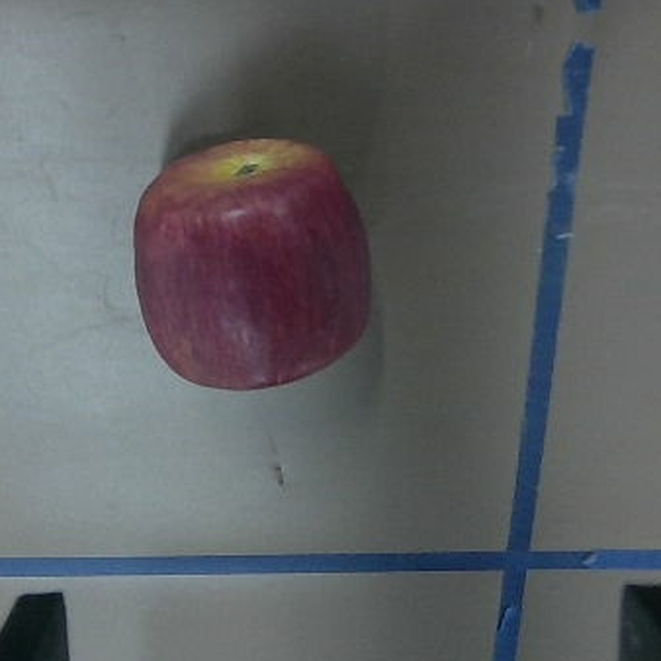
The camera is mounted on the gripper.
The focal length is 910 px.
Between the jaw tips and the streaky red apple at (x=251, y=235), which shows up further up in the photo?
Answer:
the streaky red apple at (x=251, y=235)
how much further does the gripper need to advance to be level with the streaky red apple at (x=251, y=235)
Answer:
4.1 inches
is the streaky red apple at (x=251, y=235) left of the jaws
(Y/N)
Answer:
Y
